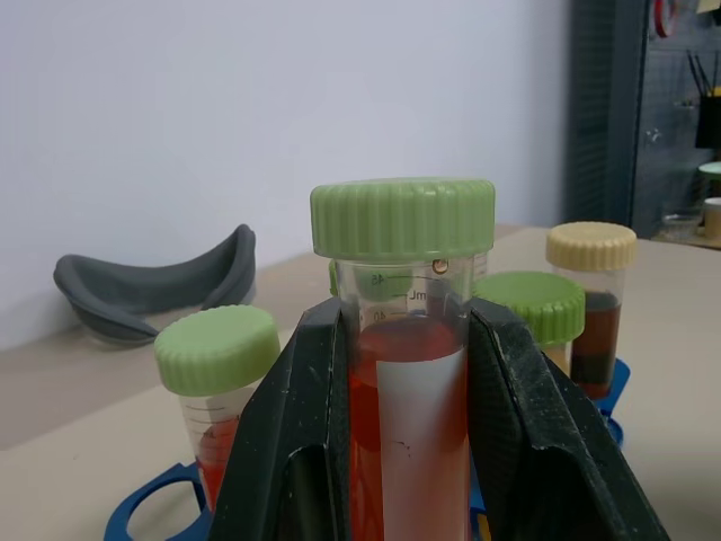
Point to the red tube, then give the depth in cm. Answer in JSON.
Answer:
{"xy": [409, 416], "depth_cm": 8.0}

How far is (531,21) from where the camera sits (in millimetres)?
883

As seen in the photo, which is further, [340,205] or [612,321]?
[612,321]

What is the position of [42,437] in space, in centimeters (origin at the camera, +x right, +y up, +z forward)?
(-20.6, -10.7, 28.4)

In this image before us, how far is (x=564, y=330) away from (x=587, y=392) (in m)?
0.083

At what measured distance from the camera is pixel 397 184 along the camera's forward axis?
70mm

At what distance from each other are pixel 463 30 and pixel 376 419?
32.70 inches

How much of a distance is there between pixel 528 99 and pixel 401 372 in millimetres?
988

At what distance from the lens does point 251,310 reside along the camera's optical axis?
140 mm

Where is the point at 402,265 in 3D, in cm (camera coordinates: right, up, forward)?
(0.7, 0.1, 7.3)

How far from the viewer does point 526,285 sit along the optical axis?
0.145m

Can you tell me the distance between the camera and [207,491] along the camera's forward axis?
143 mm

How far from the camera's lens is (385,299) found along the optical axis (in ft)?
0.252

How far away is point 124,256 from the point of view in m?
0.467

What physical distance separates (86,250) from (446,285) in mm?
468

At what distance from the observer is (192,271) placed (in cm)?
47.4

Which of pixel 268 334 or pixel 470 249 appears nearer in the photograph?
pixel 470 249

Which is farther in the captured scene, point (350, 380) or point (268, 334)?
point (268, 334)
